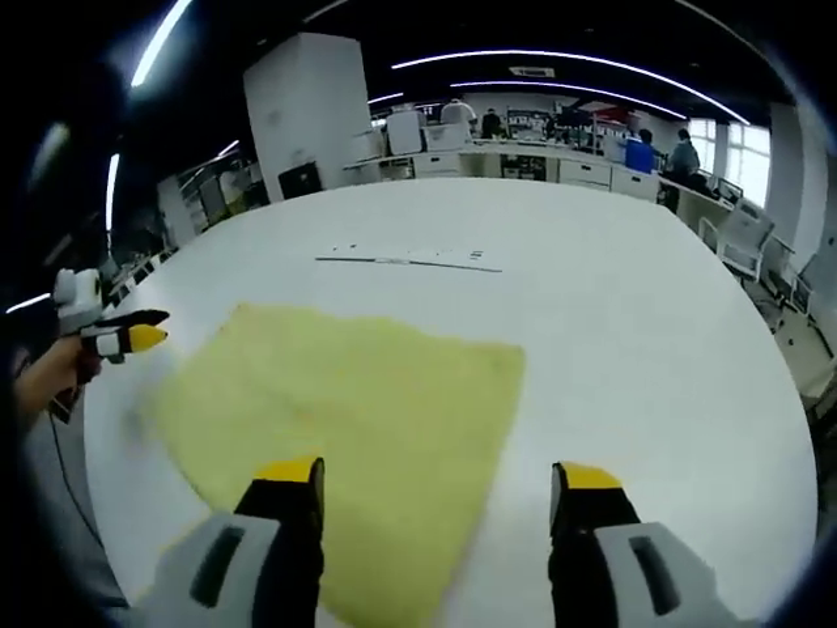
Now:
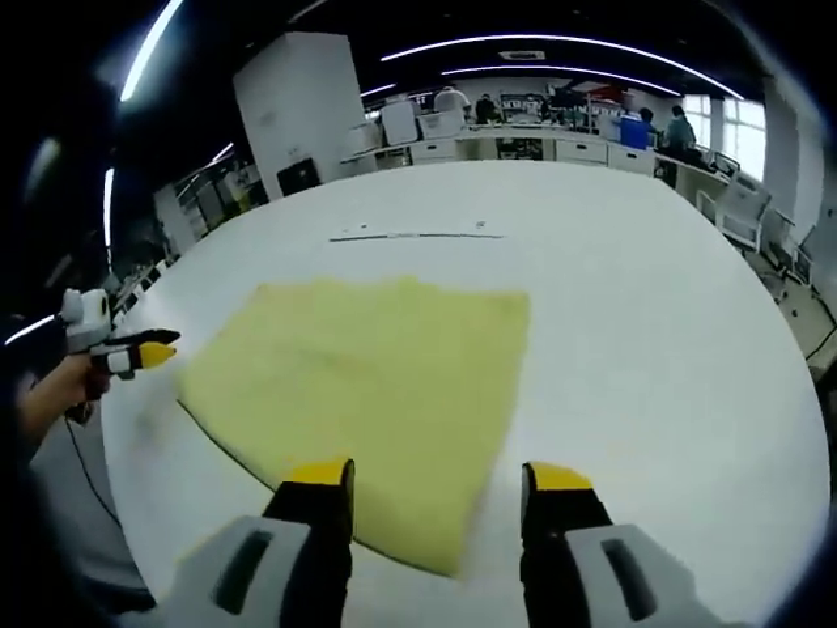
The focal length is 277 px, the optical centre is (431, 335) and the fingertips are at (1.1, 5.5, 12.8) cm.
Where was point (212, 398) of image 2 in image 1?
[184, 425]
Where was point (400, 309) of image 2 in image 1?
[380, 355]
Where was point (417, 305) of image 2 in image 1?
[399, 352]
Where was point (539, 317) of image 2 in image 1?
[534, 364]
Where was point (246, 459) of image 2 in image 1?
[213, 500]
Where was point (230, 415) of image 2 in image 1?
[199, 449]
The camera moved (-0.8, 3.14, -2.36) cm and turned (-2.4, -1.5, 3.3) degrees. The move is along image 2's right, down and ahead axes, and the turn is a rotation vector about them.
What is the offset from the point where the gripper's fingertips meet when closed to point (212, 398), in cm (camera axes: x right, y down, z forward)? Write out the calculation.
Same point in image 1: (184, 425)
Lens distortion: too large to triangulate
Estimated depth ≈ 21.3 cm
Right of the camera ≈ -22.5 cm
Down from the camera ≈ 6.5 cm
From the fingertips = (right, down, depth) - fingertips = (-22.5, 6.5, 21.3) - (1.1, 5.5, 12.8) = (-23.6, 1.0, 8.5) cm
Between the fingers? no
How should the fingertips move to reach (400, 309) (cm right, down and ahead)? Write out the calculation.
Same point in image 1: (380, 355)
Lens distortion: small
Without the rotation = (380, 355) rotated by (2.4, 1.5, -3.3) degrees = (388, 346)
Shift in y = 346 - 309 = 37 px
Pixels from centre = 346 - 335 = 11 px
Depth = (focal length * move down - pixels from centre * move ahead) / shift = (277 * 3.14 - 11 * (-2.36)) / 37 = (869.78 - (-25.96)) / 37 = 895.74 / 37 = 24.2 cm
Right of the camera = (x - centre x) * depth / focal length = (400 - 431) * 24.2 / 277 = -2.7 cm
Down from the camera = (y - centre y) * depth / focal length = (309 - 335) * 24.2 / 277 = -2.3 cm
From the fingertips = (right, down, depth) - fingertips = (-2.7, -2.3, 24.2) - (1.1, 5.5, 12.8) = (-3.8, -7.8, 11.4) cm
Between the fingers? no
